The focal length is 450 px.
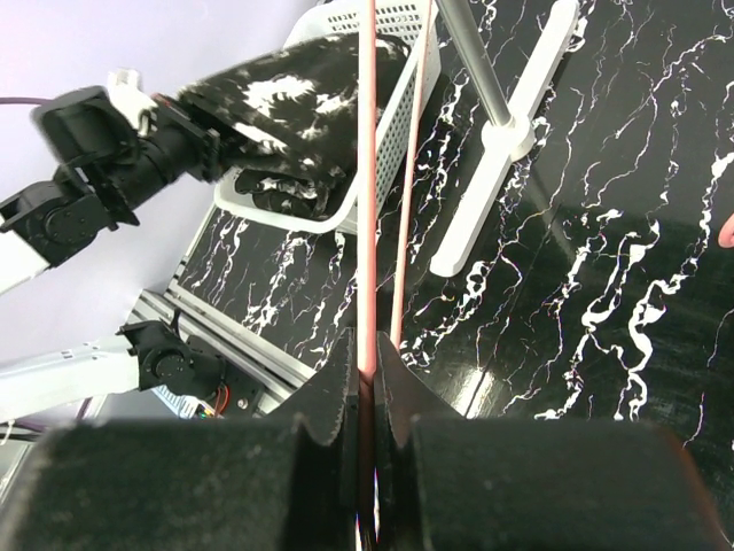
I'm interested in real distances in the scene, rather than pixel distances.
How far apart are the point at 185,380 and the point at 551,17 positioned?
25.78 inches

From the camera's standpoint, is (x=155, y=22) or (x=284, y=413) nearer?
(x=284, y=413)

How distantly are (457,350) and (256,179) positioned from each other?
1.129 feet

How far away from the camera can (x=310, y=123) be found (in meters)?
0.522

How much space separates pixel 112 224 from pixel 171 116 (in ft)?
0.436

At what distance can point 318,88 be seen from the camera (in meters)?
0.532

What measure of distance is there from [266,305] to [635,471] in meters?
0.664

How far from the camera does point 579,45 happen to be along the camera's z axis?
1.760 feet

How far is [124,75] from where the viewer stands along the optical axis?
1.692ft

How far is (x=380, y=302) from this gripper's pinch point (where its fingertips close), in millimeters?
414

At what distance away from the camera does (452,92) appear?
2.025 ft

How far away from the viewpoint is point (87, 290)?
79.6cm

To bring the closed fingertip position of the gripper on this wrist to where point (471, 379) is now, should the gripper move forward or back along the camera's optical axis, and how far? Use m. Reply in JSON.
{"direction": "forward", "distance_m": 0.322}

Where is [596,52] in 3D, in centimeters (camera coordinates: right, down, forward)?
(26.5, -26.8, 52.1)

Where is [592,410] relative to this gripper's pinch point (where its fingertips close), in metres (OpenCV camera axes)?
(0.201, 0.098, 0.254)

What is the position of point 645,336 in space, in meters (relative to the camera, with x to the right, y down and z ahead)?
(0.246, 0.051, 0.400)

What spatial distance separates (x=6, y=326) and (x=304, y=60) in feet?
2.094

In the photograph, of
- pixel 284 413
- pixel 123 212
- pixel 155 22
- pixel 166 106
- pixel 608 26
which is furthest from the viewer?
pixel 155 22

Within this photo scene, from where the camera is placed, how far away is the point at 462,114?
59.5 centimetres

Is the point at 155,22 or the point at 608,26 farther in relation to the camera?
the point at 155,22

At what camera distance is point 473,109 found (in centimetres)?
58.9

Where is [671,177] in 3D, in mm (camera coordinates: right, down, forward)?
(292, -100, 432)

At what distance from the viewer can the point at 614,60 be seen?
506 mm

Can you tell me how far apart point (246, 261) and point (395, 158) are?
30.8 centimetres

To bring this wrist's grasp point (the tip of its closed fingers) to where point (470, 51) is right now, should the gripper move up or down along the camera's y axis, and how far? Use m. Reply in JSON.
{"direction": "up", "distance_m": 0.229}

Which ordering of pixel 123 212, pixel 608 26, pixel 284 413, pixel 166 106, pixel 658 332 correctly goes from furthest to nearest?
1. pixel 608 26
2. pixel 166 106
3. pixel 123 212
4. pixel 658 332
5. pixel 284 413

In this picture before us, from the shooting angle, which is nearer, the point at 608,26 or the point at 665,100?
the point at 665,100
